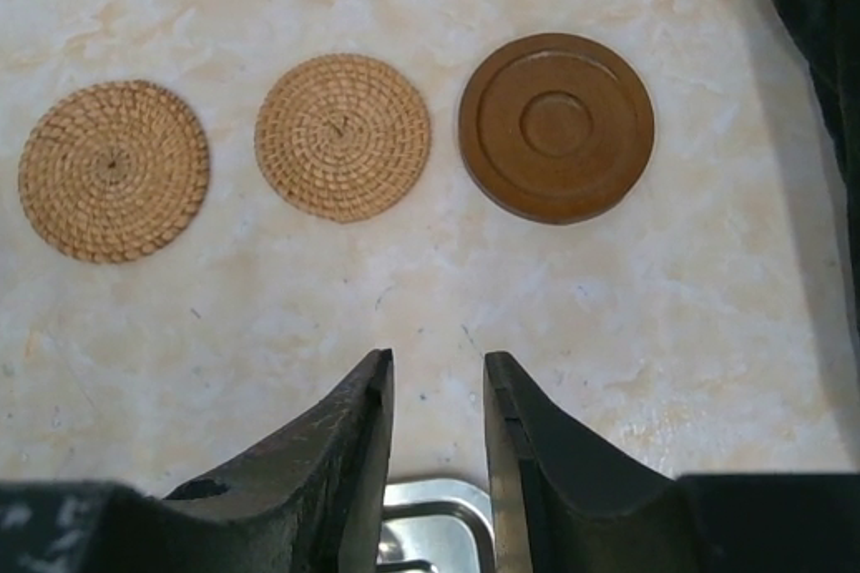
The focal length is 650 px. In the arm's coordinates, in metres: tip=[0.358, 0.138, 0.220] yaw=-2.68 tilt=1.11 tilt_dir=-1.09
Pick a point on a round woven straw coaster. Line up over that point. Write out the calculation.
Round woven straw coaster: at (113, 163)
Spot straight below the gripper: (455, 404)
Offset right in the picture ≈ -0.193 m
Offset up in the picture ≈ 0.132 m
Picture right, in the arm's axes = (cos(yaw), sin(yaw)) = (cos(-2.68), sin(-2.68)) = (-0.895, -0.445)
Picture up, in the arm's axes = (-sin(yaw), cos(yaw)) = (0.445, -0.895)
Move = offset right * picture right + offset up * picture up = -0.193 * (-0.895, -0.445) + 0.132 * (0.445, -0.895) = (0.231, -0.032) m
Goal = tip + move = (0.358, 0.138) + (0.231, -0.032) = (0.589, 0.106) m
Distance to move = sqrt(0.231^2 + (-0.032)^2) = 0.233 m
Lined up to begin with (within 0.02 m)? 0.233 >= 0.02, so no
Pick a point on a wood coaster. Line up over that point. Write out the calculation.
Wood coaster: at (557, 115)
Spot straight below the gripper: (455, 404)
Offset right in the picture ≈ 0.058 m
Offset up in the picture ≈ 0.159 m
Picture right, in the arm's axes = (cos(yaw), sin(yaw)) = (cos(-2.68), sin(-2.68)) = (-0.895, -0.445)
Picture up, in the arm's axes = (-sin(yaw), cos(yaw)) = (0.445, -0.895)
Move = offset right * picture right + offset up * picture up = 0.058 * (-0.895, -0.445) + 0.159 * (0.445, -0.895) = (0.019, -0.168) m
Goal = tip + move = (0.358, 0.138) + (0.019, -0.168) = (0.377, -0.030) m
Distance to move = sqrt(0.019^2 + (-0.168)^2) = 0.169 m
Lined up to begin with (within 0.02 m)? 0.169 >= 0.02, so no
